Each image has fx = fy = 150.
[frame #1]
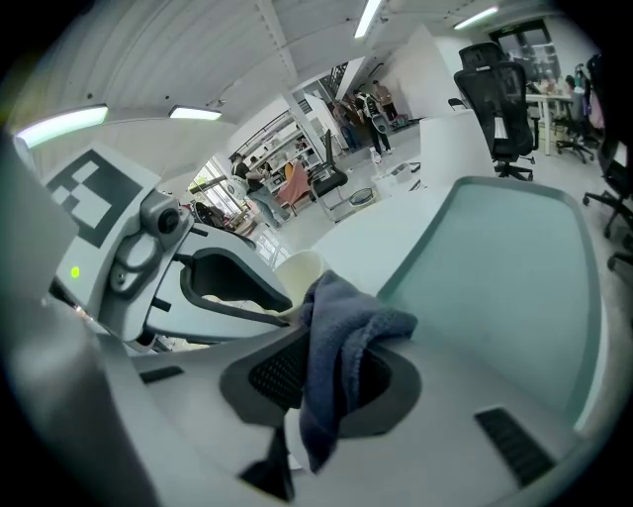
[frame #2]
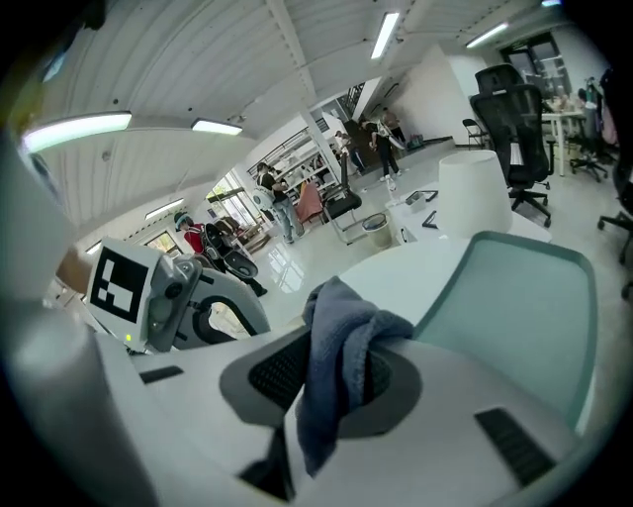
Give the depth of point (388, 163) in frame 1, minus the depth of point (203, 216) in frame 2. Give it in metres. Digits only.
-1.84
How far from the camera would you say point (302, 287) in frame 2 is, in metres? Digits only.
1.68
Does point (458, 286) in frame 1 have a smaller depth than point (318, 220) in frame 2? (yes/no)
yes
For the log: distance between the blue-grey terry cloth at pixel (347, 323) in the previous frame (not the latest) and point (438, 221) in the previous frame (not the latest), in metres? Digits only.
0.22
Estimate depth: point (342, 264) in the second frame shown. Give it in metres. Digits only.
1.59
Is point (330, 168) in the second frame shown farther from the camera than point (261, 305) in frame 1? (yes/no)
yes
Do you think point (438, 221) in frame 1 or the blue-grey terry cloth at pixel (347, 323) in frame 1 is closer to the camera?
blue-grey terry cloth at pixel (347, 323) in frame 1
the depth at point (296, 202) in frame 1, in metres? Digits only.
3.17
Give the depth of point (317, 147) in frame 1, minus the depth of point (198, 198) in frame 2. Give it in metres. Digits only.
-0.84
